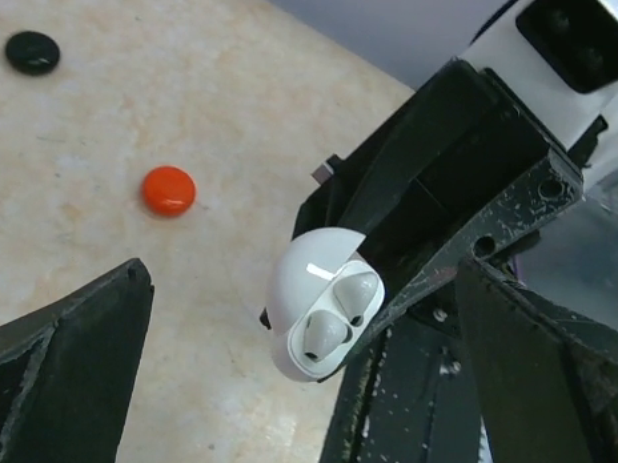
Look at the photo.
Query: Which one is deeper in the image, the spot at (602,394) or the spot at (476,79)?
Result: The spot at (476,79) is further away.
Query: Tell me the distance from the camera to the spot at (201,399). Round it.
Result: Close to 41 centimeters.
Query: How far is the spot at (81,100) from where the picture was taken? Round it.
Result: That's 50 centimeters.
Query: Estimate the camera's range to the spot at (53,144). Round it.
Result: I'd estimate 46 centimeters.
